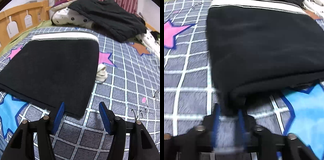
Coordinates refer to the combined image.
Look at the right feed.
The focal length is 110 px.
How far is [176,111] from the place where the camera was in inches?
4.33

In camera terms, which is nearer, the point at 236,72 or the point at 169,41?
the point at 236,72

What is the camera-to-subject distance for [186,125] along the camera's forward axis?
4.06 inches

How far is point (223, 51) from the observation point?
0.457 feet

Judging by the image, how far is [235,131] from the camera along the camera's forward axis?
0.111m

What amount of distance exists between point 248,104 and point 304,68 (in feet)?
0.301

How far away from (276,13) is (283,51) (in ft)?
0.515

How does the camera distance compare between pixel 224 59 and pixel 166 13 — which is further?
pixel 166 13

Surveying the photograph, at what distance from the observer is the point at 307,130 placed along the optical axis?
0.122 metres

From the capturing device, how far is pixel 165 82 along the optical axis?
0.133 m

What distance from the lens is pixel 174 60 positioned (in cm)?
16.2

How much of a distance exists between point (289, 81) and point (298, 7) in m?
0.315

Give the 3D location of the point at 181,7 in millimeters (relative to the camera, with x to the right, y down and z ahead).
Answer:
(-243, -298, 324)

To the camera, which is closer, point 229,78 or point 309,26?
point 229,78

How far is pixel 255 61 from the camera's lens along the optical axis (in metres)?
0.125

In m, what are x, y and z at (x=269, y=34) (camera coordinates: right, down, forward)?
(0.046, -0.079, 0.179)

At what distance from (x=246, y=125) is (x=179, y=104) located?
0.087m
